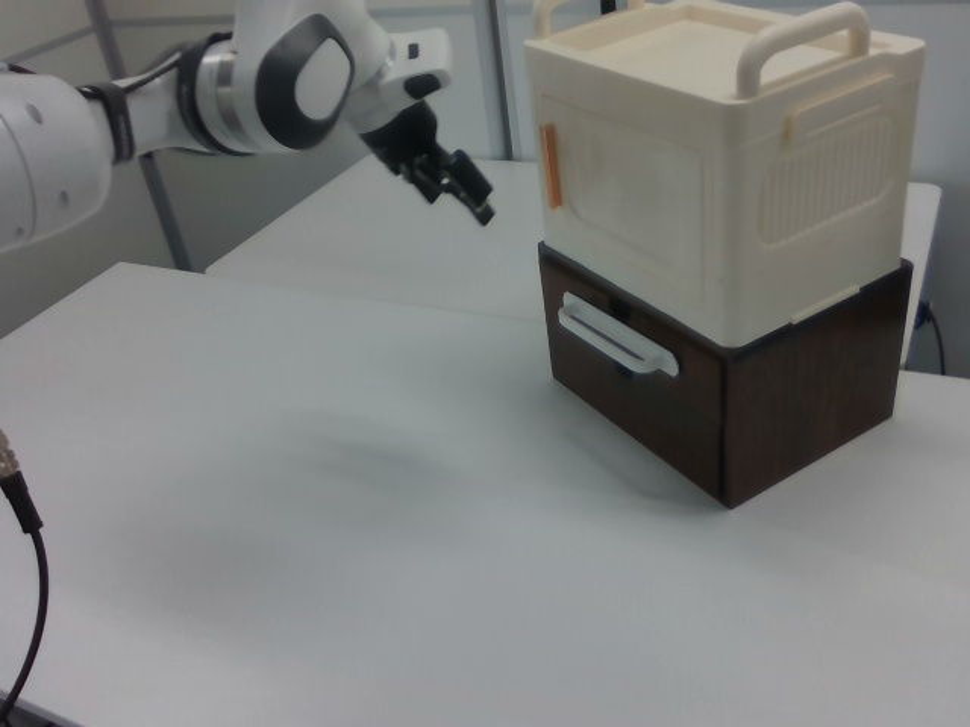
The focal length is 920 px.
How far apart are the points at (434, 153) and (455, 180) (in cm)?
3.6
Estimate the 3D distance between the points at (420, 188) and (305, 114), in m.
0.283
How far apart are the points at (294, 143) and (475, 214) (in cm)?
25.1
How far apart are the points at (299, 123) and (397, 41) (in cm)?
16.2
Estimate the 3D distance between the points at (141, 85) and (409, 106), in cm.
24.3
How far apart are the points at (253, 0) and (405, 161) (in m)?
0.219
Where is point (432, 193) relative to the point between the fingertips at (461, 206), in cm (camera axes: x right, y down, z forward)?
-3.3, -1.9, 2.3
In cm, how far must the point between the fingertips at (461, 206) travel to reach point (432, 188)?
4.6
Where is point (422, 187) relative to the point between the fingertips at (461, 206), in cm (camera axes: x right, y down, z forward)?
-4.4, -2.4, 0.9
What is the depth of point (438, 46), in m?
0.848
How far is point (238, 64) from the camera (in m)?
0.748
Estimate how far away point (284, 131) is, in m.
0.757
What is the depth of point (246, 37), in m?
0.749
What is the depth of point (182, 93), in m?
0.787
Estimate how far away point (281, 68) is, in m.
0.738
